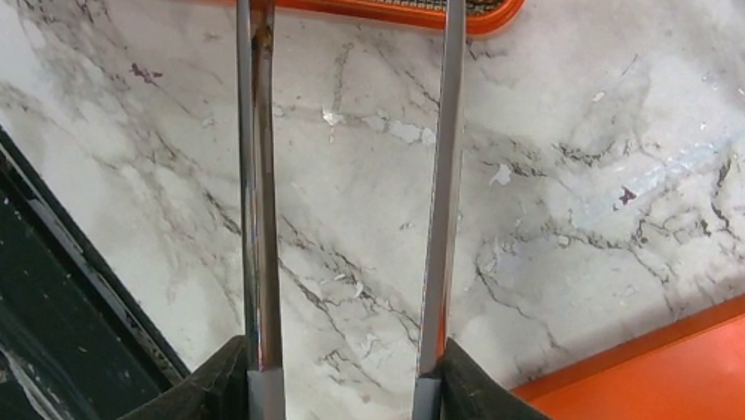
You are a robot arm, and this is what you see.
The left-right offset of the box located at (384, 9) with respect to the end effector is 0.9 centimetres right.
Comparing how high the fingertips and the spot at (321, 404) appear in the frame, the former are higher.
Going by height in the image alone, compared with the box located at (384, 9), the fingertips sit lower.
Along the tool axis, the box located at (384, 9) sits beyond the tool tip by 8.2 centimetres.
